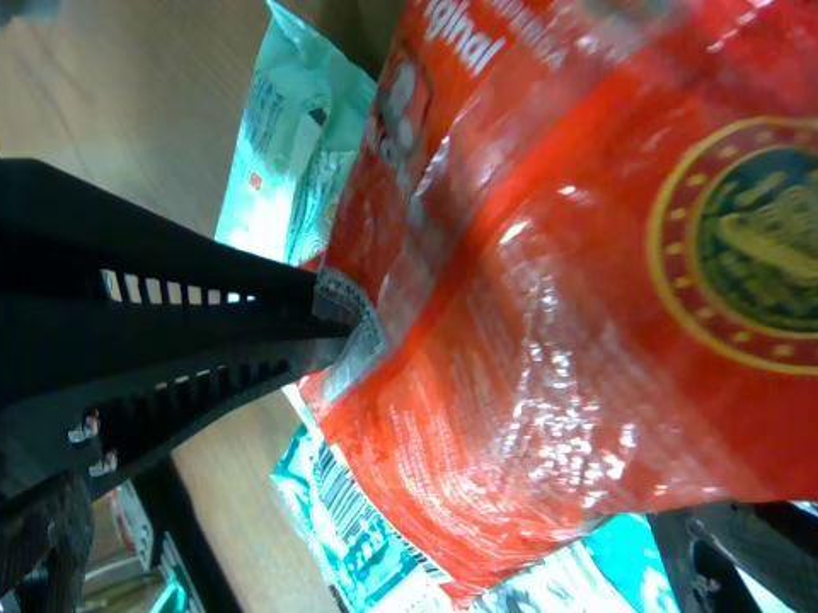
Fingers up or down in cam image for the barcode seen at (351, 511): down
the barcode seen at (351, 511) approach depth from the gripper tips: 7.5 centimetres
